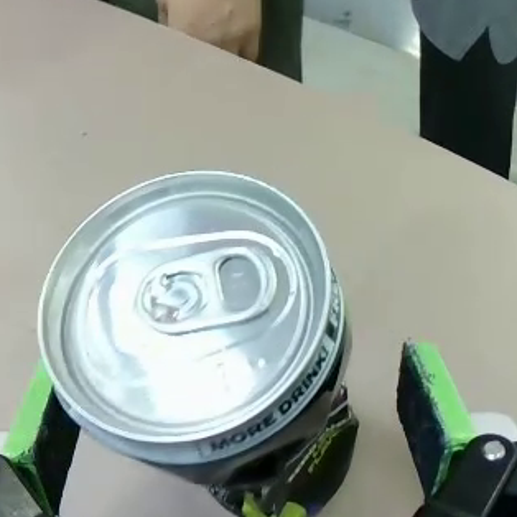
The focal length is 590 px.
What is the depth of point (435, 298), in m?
0.24
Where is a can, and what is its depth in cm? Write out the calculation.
Position in the image: (193, 330)
Endpoints: (96, 439), (307, 217)
Span in pixels = √((307 − 96)² + (439 − 217)²) = 306 px
Real span ≈ 5.4 cm
Depth = focal length × real span ÷ span in pixels = 590 × 5.4 ÷ 306 = 10.4 cm
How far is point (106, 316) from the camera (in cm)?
10.4
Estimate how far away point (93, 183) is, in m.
0.30
